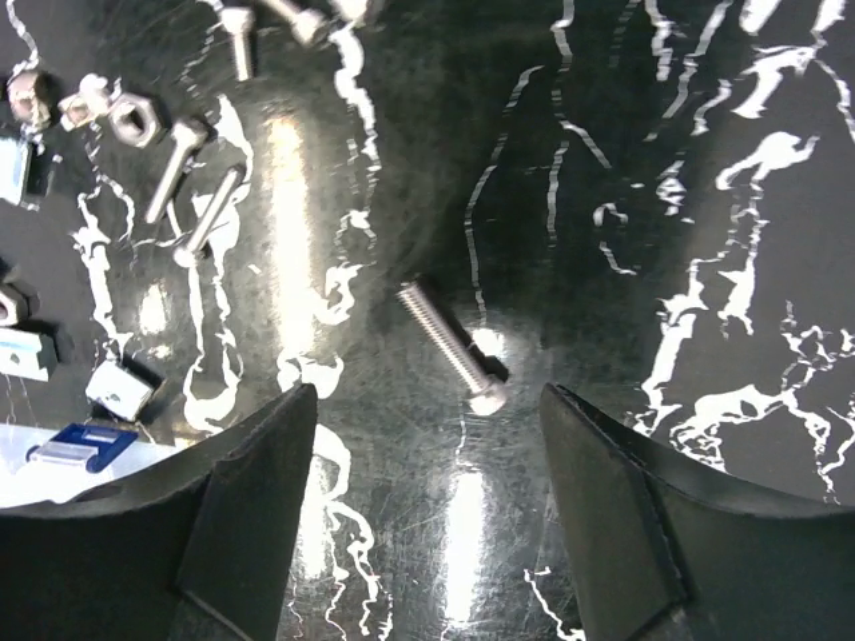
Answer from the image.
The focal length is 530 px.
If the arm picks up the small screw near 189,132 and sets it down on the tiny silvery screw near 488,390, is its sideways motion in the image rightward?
Yes.
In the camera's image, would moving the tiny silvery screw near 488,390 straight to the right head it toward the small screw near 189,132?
No.
